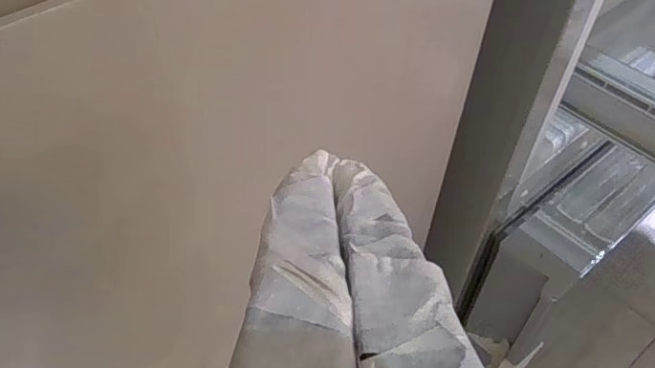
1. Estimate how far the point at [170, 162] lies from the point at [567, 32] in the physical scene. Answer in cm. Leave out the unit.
23.7
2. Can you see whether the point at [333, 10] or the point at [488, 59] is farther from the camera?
point at [488, 59]
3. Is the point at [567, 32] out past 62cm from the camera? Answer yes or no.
No
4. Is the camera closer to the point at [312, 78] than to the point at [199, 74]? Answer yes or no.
No
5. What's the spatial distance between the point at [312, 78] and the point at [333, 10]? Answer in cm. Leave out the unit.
2.6
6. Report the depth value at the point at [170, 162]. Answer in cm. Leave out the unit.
20.1
